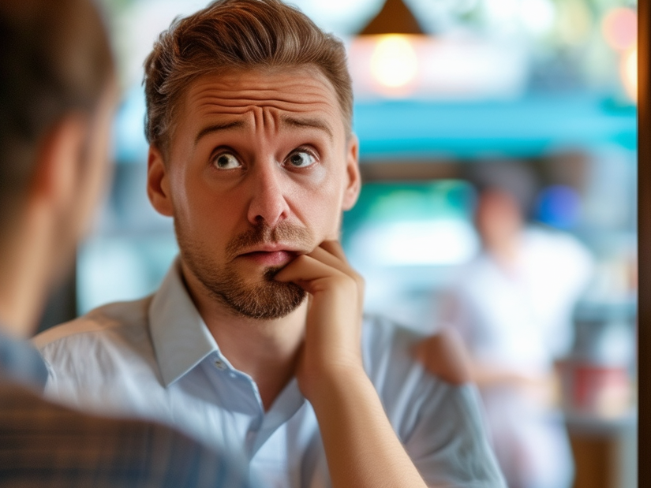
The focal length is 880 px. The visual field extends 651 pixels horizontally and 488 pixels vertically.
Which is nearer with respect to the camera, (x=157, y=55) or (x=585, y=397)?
(x=157, y=55)

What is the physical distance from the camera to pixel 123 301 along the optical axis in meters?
1.53

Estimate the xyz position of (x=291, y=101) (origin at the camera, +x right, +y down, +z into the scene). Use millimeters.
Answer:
(-51, -215, 1329)

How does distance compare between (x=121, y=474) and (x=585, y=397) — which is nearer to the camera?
(x=121, y=474)

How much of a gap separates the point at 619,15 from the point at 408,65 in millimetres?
2484

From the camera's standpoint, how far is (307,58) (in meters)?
1.36

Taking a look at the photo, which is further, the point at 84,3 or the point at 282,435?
the point at 282,435

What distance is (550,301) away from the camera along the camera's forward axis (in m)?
4.10

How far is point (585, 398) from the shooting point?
396 cm

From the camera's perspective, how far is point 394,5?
10.5ft

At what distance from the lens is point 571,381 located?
400 cm

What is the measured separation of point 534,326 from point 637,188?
2.62m

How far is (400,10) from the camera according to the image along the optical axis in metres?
3.19

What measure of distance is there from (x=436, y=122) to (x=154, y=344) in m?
2.62

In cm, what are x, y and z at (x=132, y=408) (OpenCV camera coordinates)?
(-30, 25, 135)

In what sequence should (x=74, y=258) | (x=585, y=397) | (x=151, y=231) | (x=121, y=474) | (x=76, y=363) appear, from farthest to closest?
(x=151, y=231) → (x=585, y=397) → (x=74, y=258) → (x=76, y=363) → (x=121, y=474)

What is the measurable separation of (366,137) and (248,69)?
7.93 feet

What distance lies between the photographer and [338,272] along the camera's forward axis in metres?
1.35

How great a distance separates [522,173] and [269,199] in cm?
318

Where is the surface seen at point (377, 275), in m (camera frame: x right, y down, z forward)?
(0.30, 0.18, 5.01)

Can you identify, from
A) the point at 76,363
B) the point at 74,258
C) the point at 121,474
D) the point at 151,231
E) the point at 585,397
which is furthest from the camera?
the point at 151,231

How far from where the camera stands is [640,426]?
3.92 ft

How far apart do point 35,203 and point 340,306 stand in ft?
2.05
